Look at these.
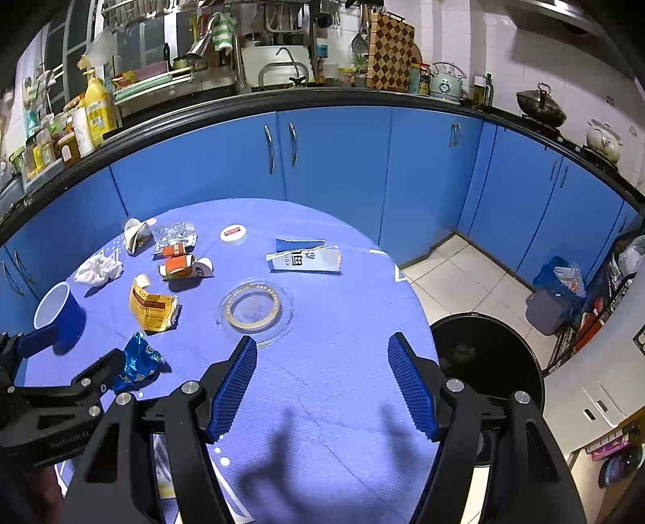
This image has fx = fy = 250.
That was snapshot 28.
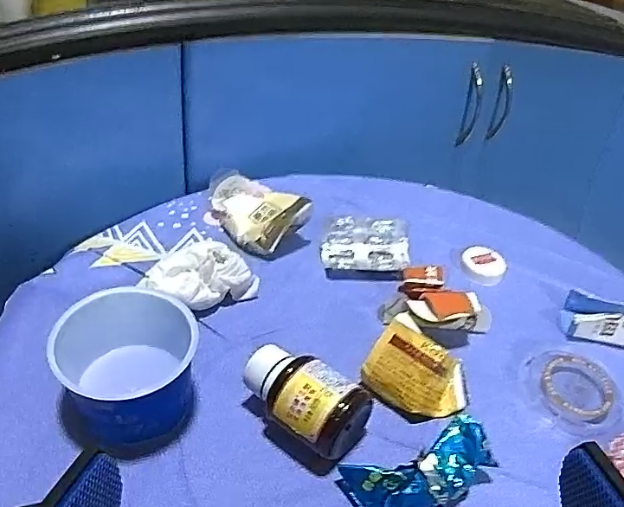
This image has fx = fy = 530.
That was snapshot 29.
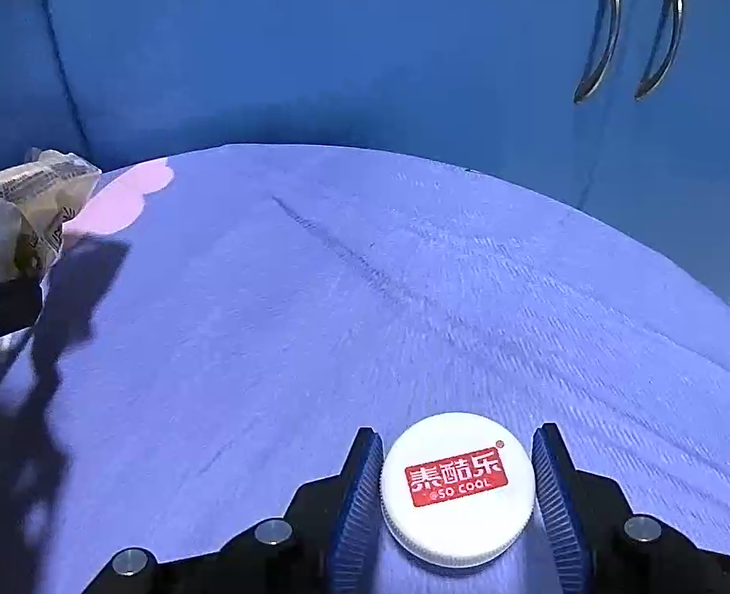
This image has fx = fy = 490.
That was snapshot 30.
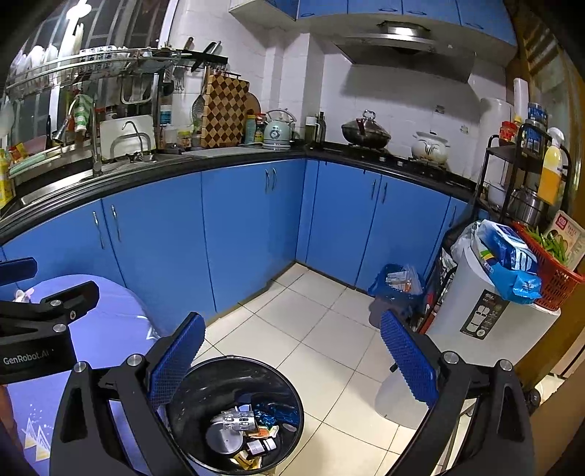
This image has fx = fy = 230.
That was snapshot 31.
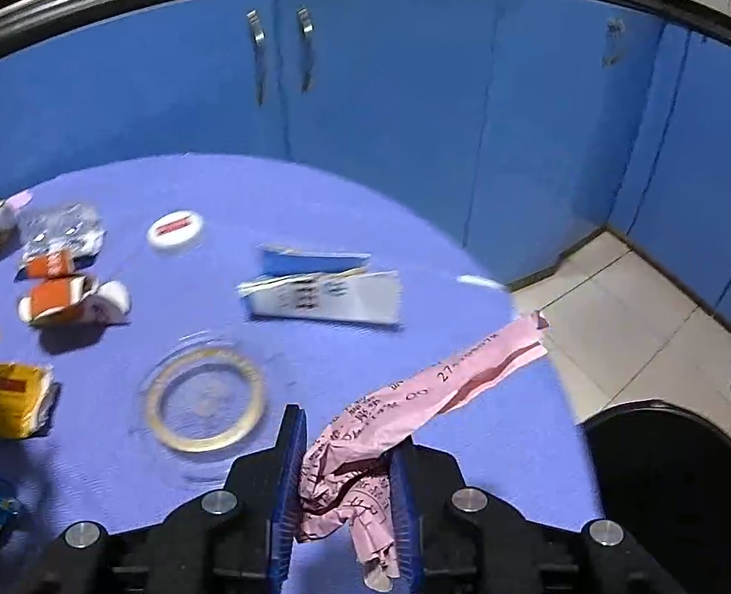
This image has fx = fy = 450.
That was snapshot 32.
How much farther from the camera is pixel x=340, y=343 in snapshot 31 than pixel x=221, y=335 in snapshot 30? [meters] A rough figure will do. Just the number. 0.85
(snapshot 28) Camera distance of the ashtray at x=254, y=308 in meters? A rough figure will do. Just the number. 0.25
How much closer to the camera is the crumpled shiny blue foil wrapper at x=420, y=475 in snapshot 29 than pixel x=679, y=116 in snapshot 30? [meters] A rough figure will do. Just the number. 0.08
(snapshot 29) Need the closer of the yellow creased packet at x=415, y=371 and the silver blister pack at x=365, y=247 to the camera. yellow creased packet
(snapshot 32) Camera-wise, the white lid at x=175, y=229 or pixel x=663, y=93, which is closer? white lid at x=175, y=229
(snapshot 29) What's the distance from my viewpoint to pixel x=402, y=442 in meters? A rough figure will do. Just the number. 0.30
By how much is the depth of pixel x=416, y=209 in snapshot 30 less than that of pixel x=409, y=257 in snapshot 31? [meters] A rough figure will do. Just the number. 0.88
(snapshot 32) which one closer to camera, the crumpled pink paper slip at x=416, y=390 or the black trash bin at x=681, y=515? crumpled pink paper slip
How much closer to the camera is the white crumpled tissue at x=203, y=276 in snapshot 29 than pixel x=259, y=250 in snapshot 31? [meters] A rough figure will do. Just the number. 0.81
